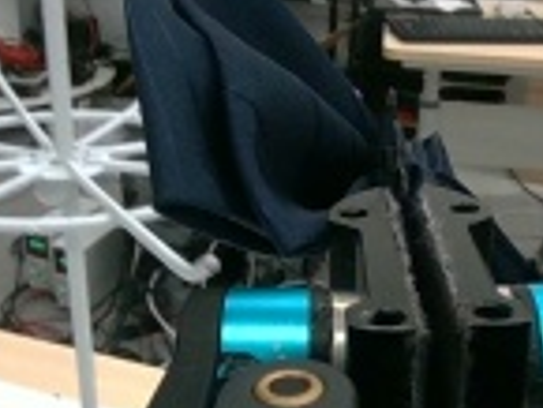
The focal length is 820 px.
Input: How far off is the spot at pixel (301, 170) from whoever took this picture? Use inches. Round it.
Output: 6 in
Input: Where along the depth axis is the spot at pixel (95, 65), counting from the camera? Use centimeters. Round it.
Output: 318 cm
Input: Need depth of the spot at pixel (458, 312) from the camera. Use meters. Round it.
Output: 0.08 m
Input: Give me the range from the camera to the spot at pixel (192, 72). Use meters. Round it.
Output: 0.15 m
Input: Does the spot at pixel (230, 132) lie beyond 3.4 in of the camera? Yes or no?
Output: yes
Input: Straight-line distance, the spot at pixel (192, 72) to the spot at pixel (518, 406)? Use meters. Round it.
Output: 0.09 m
